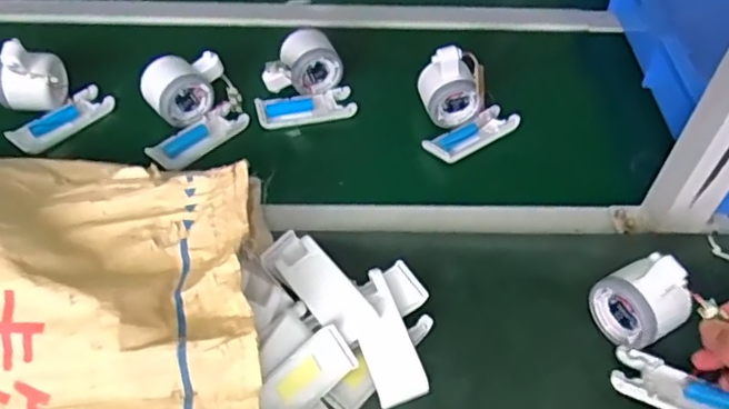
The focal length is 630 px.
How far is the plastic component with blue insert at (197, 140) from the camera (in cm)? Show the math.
Endpoints: (159, 164), (246, 113)
Physical size ≈ 10.5 cm
Apparent size = √((246 - 159)² + (164 - 113)²) = 101 px
Distance from the camera = focal length · physical size / apparent size = 630 · 10.5 / 101 = 65.5 cm
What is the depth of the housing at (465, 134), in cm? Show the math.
Endpoints: (434, 155), (516, 113)
Physical size ≈ 9.7 cm
Apparent size = √((516 - 434)² + (155 - 113)²) = 92 px
Distance from the camera = focal length · physical size / apparent size = 630 · 9.7 / 92 = 66.4 cm
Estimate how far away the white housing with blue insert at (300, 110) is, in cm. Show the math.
Endpoints: (257, 115), (355, 102)
Physical size ≈ 10.8 cm
Apparent size = √((355 - 257)² + (115 - 102)²) = 99 px
Distance from the camera = focal length · physical size / apparent size = 630 · 10.8 / 99 = 68.7 cm
